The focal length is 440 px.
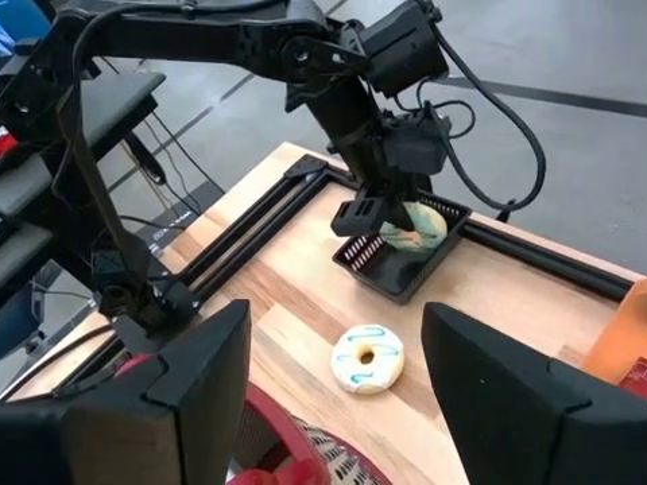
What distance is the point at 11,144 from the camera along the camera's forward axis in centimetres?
94.5

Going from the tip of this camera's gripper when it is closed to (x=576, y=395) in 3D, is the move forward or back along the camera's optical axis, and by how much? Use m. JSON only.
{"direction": "back", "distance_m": 0.045}

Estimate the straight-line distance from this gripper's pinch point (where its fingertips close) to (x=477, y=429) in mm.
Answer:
40

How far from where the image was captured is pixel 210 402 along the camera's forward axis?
0.072 meters

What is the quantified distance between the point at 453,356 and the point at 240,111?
119.54 inches

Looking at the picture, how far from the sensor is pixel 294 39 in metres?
0.369

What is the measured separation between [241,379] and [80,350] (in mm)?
740

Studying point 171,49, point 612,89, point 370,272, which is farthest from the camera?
point 612,89

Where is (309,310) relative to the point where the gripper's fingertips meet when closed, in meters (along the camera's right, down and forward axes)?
(-0.025, 0.077, 0.507)

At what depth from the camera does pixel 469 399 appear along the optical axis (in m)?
0.085

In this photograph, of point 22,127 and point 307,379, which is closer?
point 22,127

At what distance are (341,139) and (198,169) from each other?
7.540 ft

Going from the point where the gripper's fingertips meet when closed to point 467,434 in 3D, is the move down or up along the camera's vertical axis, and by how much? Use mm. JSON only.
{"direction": "down", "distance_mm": 18}

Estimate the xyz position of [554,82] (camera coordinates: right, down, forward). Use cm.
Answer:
(103.0, -71.4, 201.8)

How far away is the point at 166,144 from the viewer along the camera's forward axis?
2.957 meters

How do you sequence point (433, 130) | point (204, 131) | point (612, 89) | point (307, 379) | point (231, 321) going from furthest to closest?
point (204, 131), point (612, 89), point (307, 379), point (433, 130), point (231, 321)

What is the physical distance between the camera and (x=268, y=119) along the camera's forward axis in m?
2.736

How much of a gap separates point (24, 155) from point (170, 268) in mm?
530

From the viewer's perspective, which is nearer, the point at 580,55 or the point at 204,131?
the point at 580,55

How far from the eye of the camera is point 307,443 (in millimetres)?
239

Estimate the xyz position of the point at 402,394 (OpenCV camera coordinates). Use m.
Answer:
(0.088, 0.171, 0.500)

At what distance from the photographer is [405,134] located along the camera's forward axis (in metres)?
0.444

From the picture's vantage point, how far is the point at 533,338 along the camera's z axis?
49.5 cm

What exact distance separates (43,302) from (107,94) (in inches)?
38.77

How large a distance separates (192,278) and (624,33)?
2.331 meters

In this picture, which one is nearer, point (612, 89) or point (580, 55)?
point (612, 89)

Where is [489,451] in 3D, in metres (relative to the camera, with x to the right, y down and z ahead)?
(0.029, 0.037, 0.078)
